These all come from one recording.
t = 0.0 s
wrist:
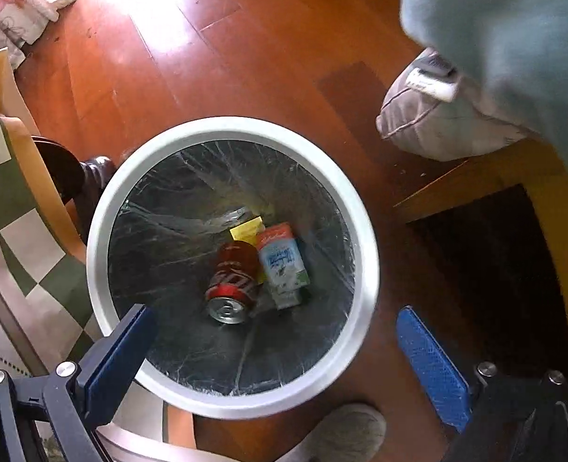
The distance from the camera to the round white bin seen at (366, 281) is 0.20 m.
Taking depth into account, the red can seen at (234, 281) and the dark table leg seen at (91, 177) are 0.38 m apart.
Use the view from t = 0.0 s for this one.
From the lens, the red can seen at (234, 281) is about 0.36 m away.
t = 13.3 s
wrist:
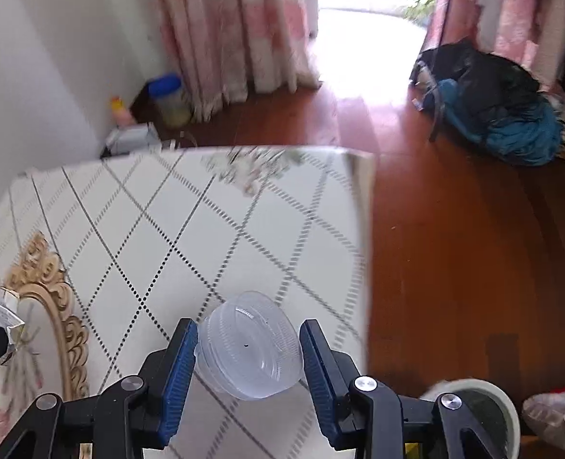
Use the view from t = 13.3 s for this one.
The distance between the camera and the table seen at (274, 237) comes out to 0.27 m.
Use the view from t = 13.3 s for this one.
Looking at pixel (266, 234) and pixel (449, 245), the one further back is pixel (449, 245).
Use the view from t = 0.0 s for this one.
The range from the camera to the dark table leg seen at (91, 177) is 0.48 m.
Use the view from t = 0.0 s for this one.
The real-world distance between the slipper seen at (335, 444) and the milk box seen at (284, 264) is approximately 0.33 m.
